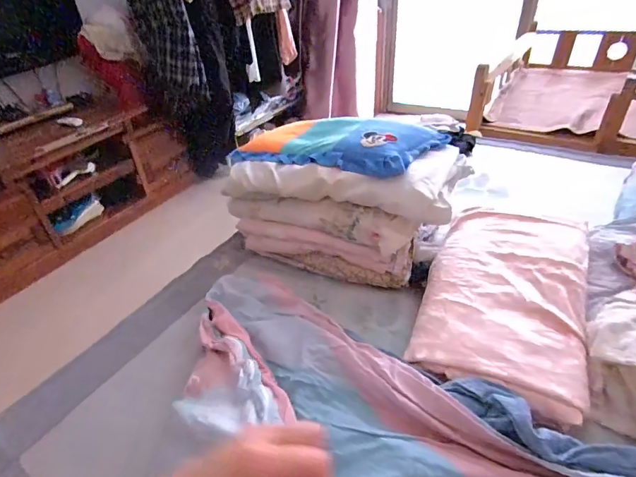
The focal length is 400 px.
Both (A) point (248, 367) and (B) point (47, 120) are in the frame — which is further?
(B) point (47, 120)

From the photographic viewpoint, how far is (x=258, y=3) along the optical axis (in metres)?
1.949

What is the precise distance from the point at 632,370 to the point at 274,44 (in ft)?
6.965

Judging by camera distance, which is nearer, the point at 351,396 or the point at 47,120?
the point at 351,396

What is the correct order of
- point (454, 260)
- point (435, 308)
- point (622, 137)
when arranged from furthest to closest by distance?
1. point (622, 137)
2. point (454, 260)
3. point (435, 308)

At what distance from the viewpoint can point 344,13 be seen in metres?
2.474

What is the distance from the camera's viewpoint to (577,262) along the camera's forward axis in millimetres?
869

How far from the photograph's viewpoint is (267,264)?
1.065 meters

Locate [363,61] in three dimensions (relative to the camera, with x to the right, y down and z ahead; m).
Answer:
(0.302, -1.196, 2.725)

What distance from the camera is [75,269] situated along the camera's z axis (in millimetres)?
1900

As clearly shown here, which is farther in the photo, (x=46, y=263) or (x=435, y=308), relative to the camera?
(x=46, y=263)

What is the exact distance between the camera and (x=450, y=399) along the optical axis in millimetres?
677

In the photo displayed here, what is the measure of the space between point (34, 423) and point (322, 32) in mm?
2488

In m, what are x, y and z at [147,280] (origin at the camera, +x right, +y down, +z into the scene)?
(-1.002, 0.246, 2.243)

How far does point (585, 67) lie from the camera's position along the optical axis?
89.56 inches

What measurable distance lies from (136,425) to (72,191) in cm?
140.5

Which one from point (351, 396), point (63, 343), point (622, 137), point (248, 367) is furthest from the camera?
point (63, 343)

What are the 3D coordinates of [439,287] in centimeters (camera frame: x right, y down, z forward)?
(24.8, 10.1, 85.2)

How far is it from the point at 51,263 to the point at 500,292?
188.6 centimetres

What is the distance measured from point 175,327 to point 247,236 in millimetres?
326

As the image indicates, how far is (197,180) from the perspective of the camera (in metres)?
2.247

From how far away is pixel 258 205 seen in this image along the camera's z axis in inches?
41.83

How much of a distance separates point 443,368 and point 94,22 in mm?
2184
